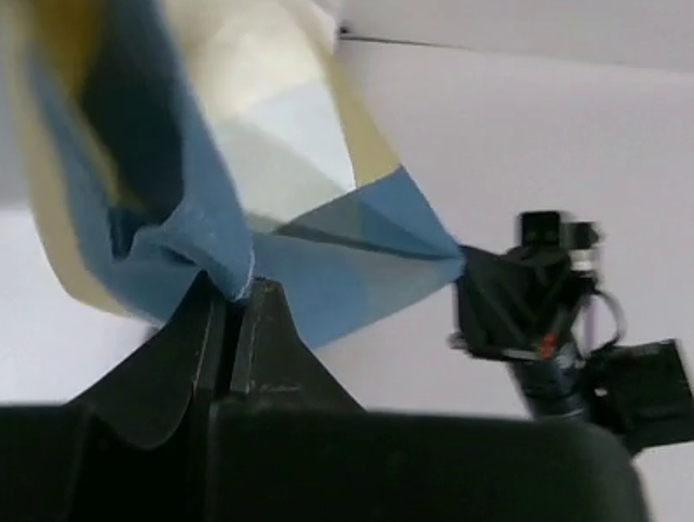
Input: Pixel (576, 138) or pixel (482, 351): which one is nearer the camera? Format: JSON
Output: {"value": "pixel (482, 351)"}
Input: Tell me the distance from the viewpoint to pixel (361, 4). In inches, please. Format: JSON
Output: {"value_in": 30.8}
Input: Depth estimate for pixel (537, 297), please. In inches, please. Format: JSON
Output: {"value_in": 20.3}
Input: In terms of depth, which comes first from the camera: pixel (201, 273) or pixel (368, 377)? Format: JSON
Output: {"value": "pixel (201, 273)"}
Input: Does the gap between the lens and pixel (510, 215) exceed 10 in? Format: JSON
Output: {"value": true}
